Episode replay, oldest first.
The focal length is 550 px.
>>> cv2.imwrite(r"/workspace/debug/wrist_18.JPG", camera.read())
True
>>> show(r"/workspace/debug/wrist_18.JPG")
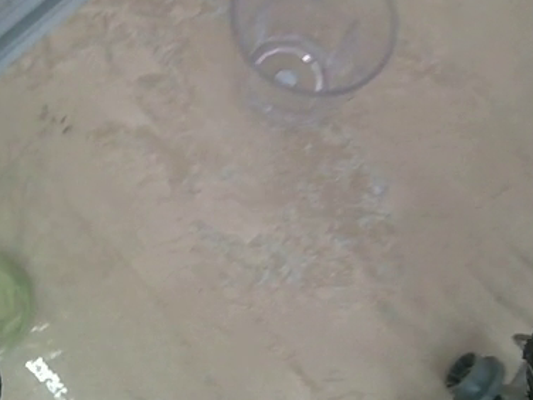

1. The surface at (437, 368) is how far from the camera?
33.7 cm
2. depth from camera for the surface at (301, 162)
34.8 cm
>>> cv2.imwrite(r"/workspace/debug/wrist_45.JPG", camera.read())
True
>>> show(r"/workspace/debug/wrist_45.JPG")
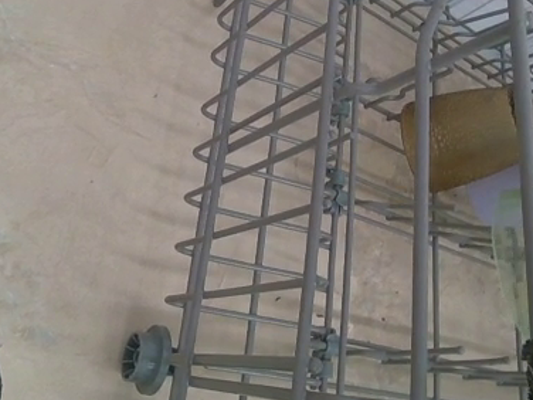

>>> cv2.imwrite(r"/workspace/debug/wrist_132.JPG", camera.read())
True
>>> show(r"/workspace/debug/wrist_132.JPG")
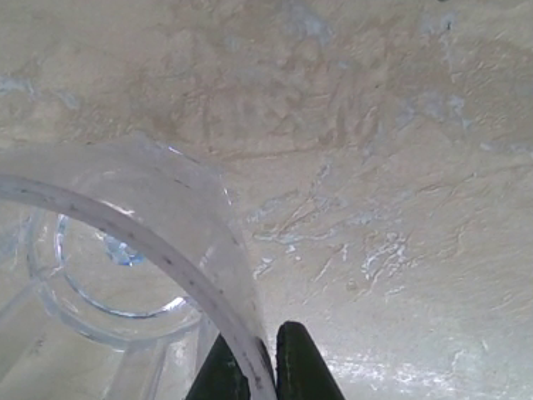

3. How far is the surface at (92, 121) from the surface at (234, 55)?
6.5 cm
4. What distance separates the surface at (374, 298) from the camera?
22.9 cm
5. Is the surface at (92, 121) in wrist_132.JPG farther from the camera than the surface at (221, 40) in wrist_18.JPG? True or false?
False
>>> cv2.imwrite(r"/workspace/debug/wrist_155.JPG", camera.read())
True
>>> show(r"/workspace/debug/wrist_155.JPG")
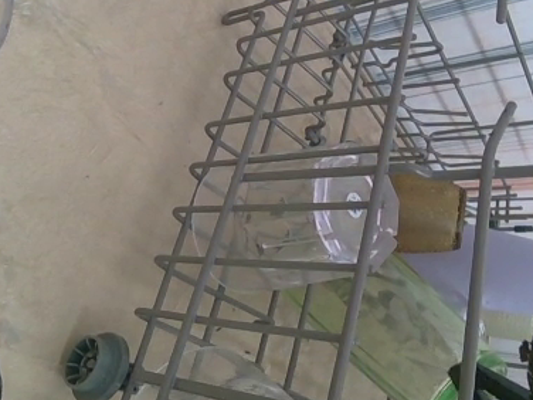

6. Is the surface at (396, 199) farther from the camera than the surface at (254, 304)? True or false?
False
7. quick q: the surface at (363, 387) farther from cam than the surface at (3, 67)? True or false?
True
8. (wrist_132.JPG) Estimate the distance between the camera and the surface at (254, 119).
22.3 cm
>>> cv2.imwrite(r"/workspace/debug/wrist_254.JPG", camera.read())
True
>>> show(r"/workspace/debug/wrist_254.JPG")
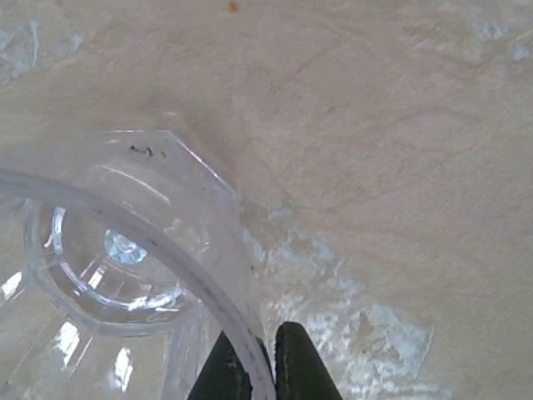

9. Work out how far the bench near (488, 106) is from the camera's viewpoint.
15.7 cm
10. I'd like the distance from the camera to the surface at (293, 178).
16.4 cm
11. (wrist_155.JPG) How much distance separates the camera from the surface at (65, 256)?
29.4 cm
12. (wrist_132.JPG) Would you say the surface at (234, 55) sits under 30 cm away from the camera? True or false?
True
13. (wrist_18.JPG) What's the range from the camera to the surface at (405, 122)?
36.1 cm
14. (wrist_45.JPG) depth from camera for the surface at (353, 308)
42.7 cm
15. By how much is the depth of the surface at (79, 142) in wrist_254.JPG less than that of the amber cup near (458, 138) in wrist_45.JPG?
22.3 cm
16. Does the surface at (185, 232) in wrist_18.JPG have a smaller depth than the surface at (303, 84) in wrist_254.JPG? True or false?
False
